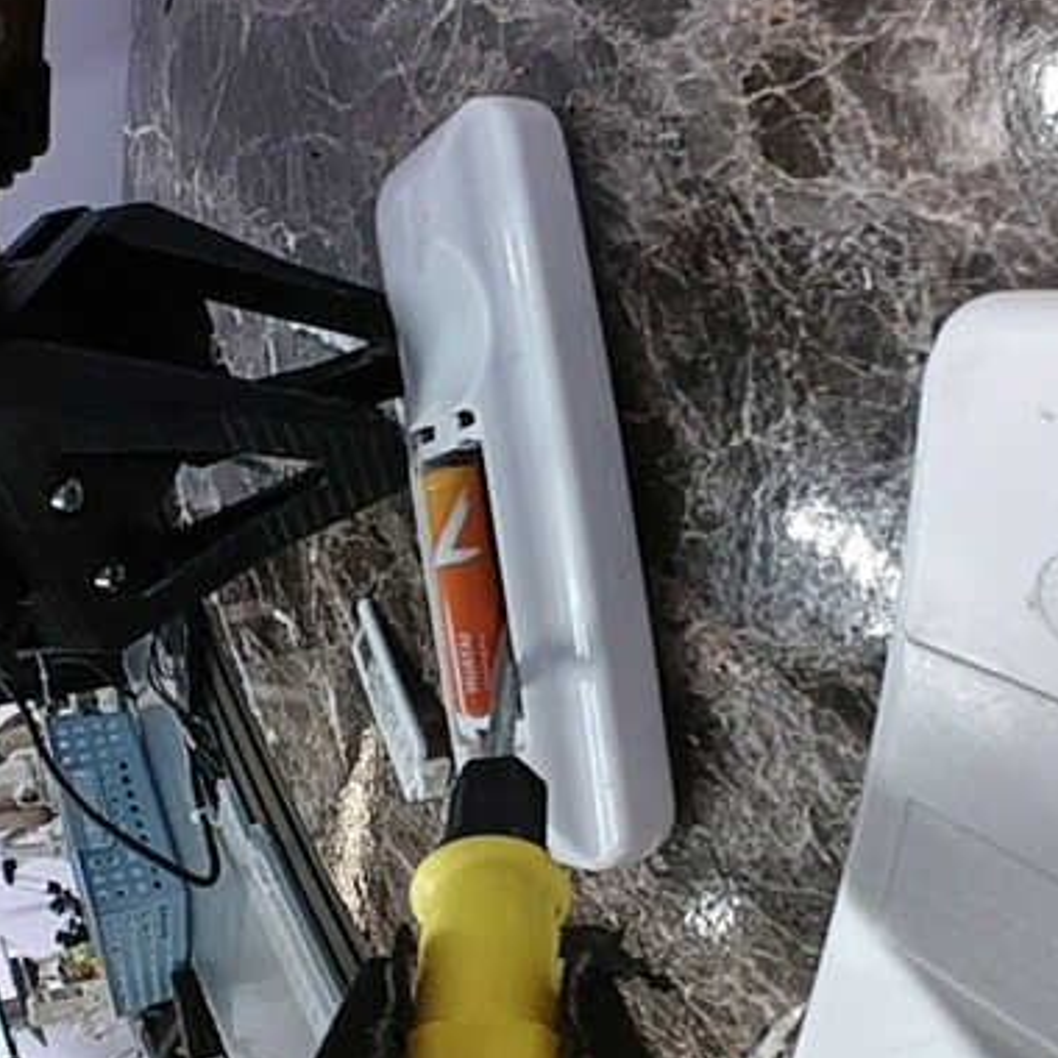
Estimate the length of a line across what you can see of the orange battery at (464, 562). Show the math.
Actual size ≈ 4.4 cm
Endpoints: (452, 456), (482, 716)
Size in pixels = √((482 − 452)² + (716 − 456)²) = 262 px
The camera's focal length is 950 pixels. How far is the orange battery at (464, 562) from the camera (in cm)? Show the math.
Depth = focal length × actual size / size in pixels = 950 × 4.4 / 262 = 16.0 cm
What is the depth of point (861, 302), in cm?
10.8
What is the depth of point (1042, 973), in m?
0.074
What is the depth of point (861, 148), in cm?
10.4
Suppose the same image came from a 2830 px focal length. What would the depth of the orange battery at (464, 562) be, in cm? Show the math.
Depth = focal length × actual size / size in pixels = 2830 × 4.4 / 262 = 47.5 cm
